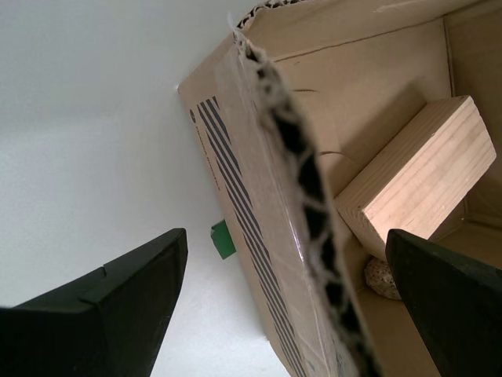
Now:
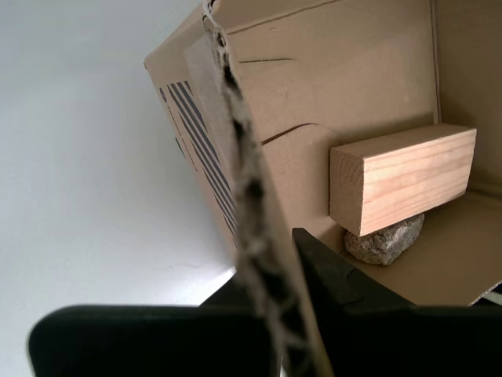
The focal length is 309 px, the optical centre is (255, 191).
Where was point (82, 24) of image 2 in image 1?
[135, 61]
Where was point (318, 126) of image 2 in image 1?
[336, 156]
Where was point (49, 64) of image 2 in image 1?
[104, 91]
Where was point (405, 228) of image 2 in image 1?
hidden
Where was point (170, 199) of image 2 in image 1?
[194, 216]
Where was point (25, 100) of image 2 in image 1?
[82, 118]
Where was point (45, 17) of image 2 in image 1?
[107, 55]
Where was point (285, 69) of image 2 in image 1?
[304, 103]
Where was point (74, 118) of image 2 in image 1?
[118, 136]
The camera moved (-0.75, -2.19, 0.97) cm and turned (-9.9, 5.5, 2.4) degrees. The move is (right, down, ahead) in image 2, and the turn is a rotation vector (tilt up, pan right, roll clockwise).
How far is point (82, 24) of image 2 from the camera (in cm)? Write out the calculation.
In image 1: (135, 61)
Lens distortion: small
Without the rotation = (135, 61) rotated by (9.9, -5.5, -2.4) degrees = (78, -9)
Shift in y = -9 − 24 = -33 px
Pixels from centre = -9 − 191 = -200 px
Depth = (focal length × move down − pixels from centre × move ahead) ÷ shift = (309 × (-2.19) − (-200) × 0.97) ÷ (-33) = (-676.71 − (-194)) ÷ (-33) = -482.71 ÷ (-33) = 14.6 cm
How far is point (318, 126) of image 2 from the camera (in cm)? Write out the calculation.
In image 1: (336, 156)
Lens distortion: small
Without the rotation = (336, 156) rotated by (9.9, -5.5, -2.4) degrees = (305, 99)
Shift in y = 99 − 126 = -27 px
Pixels from centre = 99 − 191 = -92 px
Depth = (focal length × move down − pixels from centre × move ahead) ÷ shift = (309 × (-2.19) − (-92) × 0.97) ÷ (-27) = (-676.71 − (-89.24)) ÷ (-27) = -587.47 ÷ (-27) = 21.8 cm
